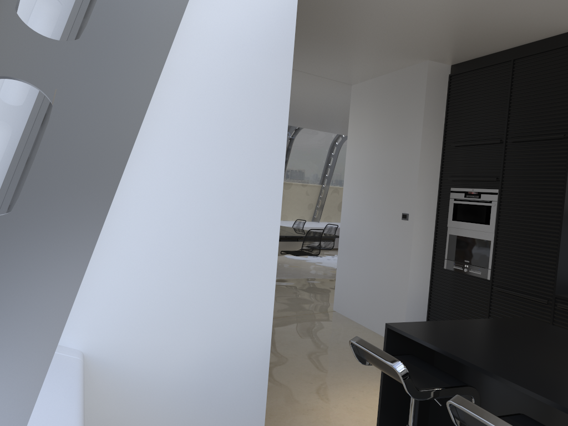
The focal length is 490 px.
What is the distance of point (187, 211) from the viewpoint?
2545 millimetres

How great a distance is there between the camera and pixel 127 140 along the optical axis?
83 centimetres

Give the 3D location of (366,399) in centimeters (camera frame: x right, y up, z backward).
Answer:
(61, -138, -364)

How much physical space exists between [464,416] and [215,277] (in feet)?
4.66

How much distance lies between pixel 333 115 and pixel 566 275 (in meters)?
5.52

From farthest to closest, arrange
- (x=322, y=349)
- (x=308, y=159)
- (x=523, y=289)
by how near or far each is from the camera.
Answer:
(x=308, y=159) > (x=322, y=349) > (x=523, y=289)

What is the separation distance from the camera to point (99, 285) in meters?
2.41

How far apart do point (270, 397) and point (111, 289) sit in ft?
5.39

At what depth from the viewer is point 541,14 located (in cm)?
355

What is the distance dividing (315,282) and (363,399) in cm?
464

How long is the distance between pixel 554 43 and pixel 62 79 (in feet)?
13.8

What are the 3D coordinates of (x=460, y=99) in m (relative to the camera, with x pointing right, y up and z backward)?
(1.74, 1.12, -4.87)

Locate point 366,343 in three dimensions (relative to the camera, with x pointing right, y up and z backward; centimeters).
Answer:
(36, -57, -215)

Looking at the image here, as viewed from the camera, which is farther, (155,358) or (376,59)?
(376,59)

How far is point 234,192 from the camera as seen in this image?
2632 millimetres

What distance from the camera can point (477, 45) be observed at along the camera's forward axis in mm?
4339

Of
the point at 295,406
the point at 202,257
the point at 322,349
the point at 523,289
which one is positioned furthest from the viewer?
the point at 322,349

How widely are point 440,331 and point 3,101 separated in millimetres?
2088

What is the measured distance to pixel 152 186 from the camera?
2.47 m

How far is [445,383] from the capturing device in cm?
206

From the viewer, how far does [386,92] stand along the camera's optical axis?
5.54m

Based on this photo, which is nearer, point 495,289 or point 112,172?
point 112,172

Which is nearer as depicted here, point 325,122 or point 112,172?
point 112,172
